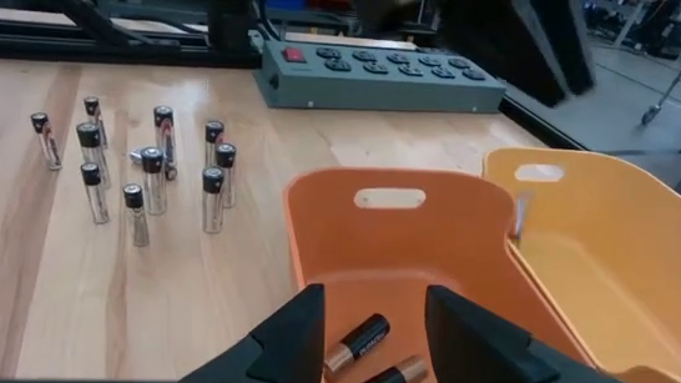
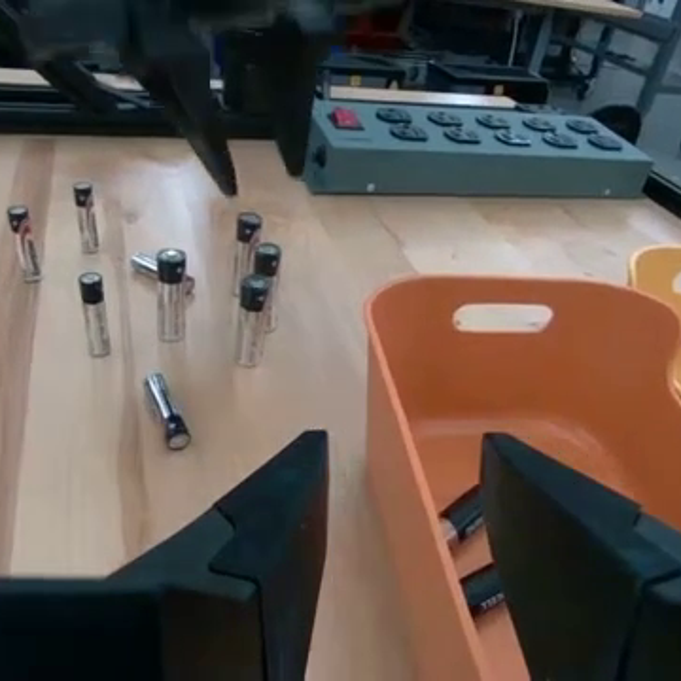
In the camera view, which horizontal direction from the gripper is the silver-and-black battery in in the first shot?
left
